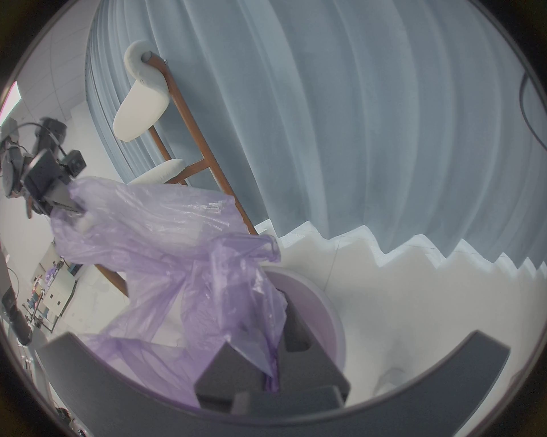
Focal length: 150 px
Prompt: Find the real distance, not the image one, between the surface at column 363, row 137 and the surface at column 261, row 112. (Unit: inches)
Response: 10.6

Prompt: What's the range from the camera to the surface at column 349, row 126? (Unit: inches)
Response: 11.1

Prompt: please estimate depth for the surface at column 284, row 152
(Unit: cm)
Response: 41.3

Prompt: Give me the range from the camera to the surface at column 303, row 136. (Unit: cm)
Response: 30.8

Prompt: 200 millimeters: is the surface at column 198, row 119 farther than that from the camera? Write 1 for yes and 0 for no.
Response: 1

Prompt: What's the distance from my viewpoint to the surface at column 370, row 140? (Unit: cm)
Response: 29.1

